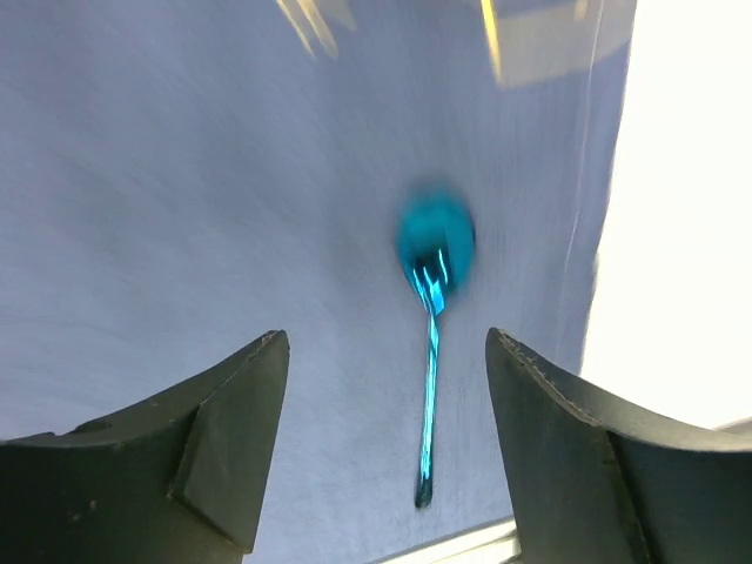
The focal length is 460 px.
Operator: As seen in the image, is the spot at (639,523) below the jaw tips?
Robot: Yes.
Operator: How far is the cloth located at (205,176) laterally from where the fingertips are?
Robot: Left 2.8 inches.
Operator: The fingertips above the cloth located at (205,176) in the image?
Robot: No.
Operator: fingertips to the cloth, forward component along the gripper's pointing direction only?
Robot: Approximately 2.6 inches.
